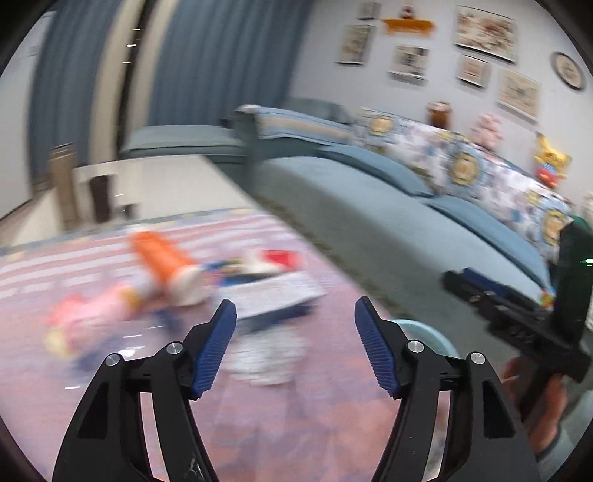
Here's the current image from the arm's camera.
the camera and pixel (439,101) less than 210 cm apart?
yes
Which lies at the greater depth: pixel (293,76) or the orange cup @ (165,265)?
pixel (293,76)
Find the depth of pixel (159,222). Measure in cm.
~41.2 cm
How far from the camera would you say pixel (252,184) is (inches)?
~48.1 in
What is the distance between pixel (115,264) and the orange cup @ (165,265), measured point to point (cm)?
~14.9 cm
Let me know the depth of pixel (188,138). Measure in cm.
~115.3 cm
